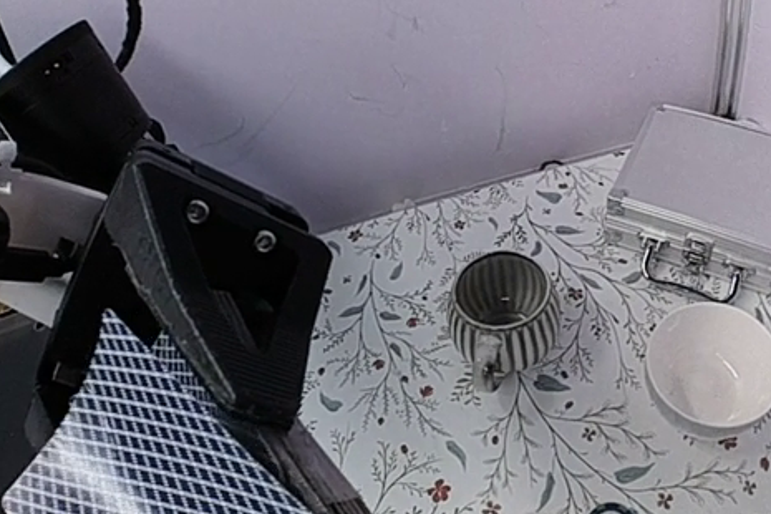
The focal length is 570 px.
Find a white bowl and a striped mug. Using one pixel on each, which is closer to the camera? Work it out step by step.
White bowl: pixel (712, 360), depth ≈ 41.1 cm
Striped mug: pixel (503, 305), depth ≈ 49.8 cm
Compare the depths: 41.1 < 49.8
Closer to the camera: white bowl
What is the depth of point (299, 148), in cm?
67.6
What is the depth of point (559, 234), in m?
0.59
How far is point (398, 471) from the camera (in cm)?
45.6
